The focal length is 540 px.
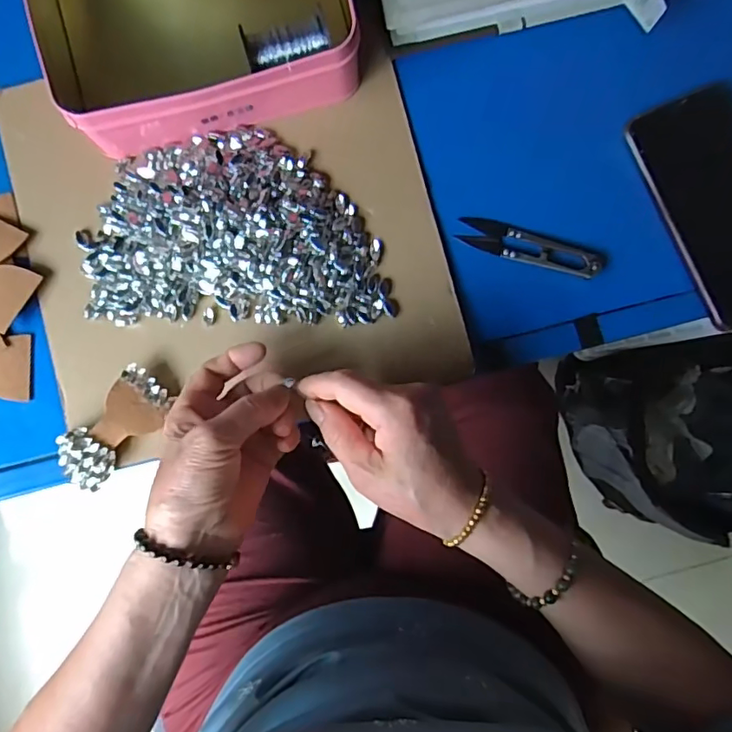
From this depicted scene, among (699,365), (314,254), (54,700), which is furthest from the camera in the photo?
(699,365)

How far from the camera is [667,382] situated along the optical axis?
0.914 m

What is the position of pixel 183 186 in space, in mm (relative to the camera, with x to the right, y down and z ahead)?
(-129, -127, 380)

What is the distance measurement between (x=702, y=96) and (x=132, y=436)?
1.561ft

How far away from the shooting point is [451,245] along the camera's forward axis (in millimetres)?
397

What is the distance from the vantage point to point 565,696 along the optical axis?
399 mm

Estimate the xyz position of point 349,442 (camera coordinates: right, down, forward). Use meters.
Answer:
(-0.009, 0.044, 0.311)

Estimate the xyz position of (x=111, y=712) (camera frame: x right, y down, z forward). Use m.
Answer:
(-0.130, 0.176, 0.274)

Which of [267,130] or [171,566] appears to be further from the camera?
[267,130]

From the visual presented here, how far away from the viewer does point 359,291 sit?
1.260ft

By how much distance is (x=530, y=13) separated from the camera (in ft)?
1.311

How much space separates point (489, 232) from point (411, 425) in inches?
7.01

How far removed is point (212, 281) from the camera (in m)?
0.378

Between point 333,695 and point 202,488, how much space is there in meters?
0.161

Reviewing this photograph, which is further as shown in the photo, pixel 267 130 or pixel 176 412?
pixel 267 130

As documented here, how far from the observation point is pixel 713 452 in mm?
858

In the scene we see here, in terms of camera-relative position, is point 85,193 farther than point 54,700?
Yes

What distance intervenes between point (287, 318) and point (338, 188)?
103mm

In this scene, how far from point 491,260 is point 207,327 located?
0.212 metres

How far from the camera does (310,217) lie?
0.381 m

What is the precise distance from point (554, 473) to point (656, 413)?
1.566 feet

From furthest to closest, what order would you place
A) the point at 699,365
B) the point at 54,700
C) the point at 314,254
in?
the point at 699,365, the point at 314,254, the point at 54,700

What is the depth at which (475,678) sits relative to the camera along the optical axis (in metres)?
0.336
